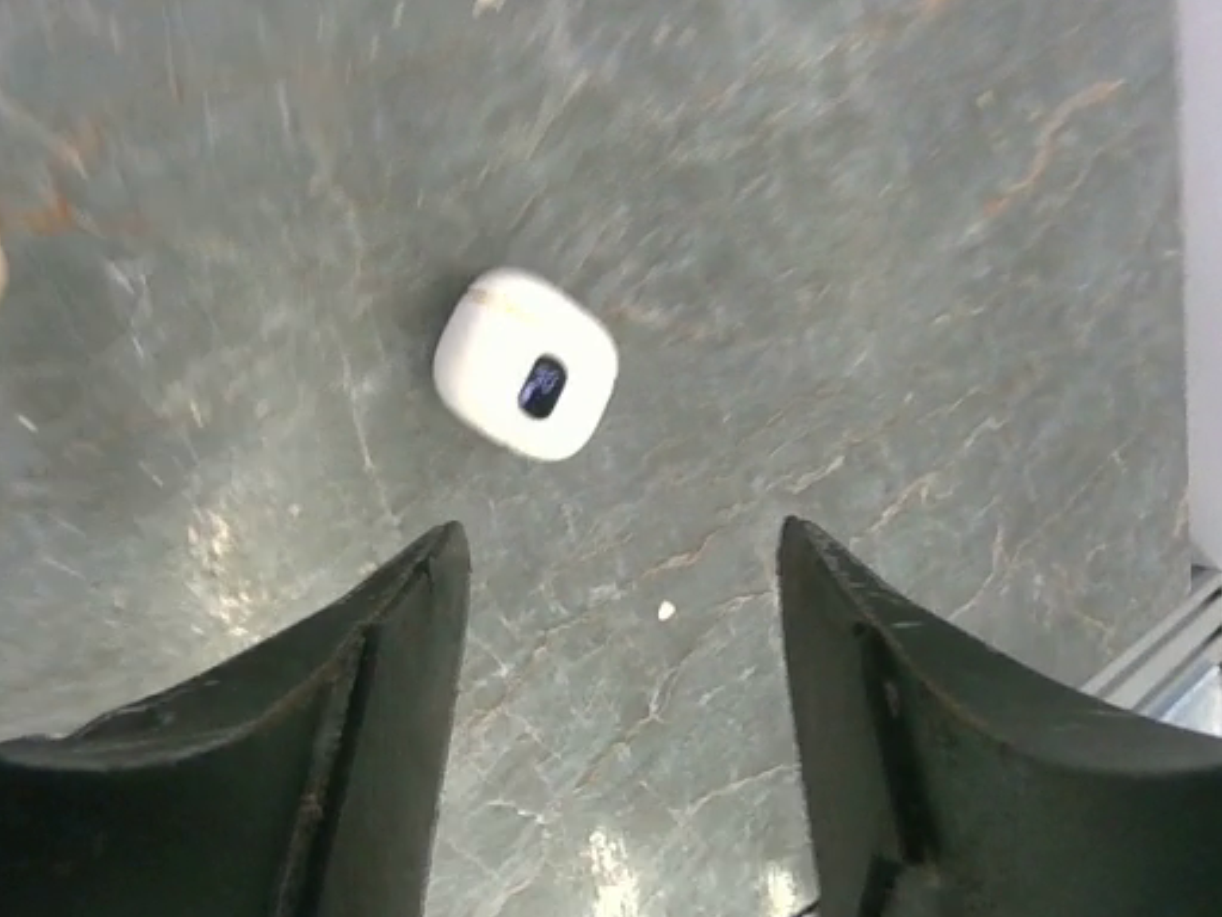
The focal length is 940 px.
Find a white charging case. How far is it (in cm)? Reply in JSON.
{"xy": [528, 364], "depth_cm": 25.3}
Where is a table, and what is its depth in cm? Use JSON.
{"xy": [932, 142], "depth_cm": 40.9}
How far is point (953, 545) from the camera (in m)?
0.438
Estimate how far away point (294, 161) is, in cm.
23.3
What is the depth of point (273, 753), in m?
0.070
